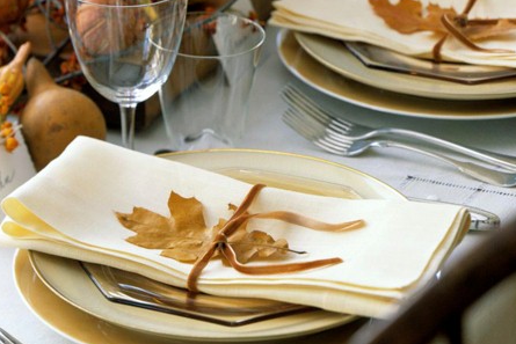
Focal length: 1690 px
Question: I need the actual distance from the stemmed wine glass @ x=125, y=28 to the ivory cloth napkin @ x=150, y=182, not the on-screen one.
Answer: Approximately 3.9 inches

Question: How long is the ivory cloth napkin @ x=150, y=182, measured along its longest visible side?
Answer: Approximately 10.5 inches

Question: Report the depth value at the dinner fork @ x=380, y=139.
Answer: Approximately 47.5 inches

